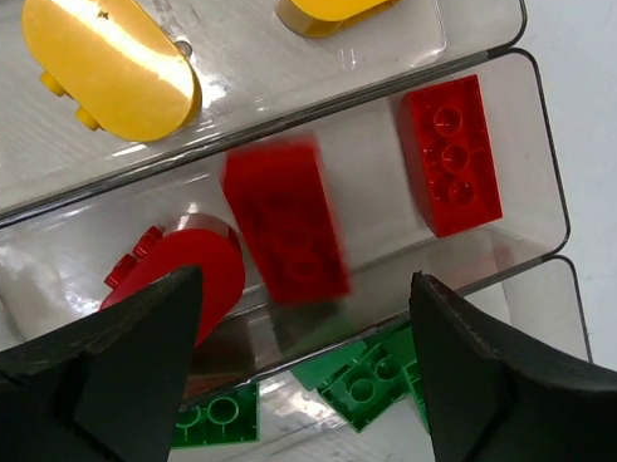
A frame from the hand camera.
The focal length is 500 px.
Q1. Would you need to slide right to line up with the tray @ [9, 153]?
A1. nope

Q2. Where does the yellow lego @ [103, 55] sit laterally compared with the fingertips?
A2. left 2.7 inches

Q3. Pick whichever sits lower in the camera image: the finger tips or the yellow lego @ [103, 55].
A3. the finger tips

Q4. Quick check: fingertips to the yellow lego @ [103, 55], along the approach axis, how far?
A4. about 2.7 inches

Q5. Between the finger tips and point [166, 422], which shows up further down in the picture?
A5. point [166, 422]

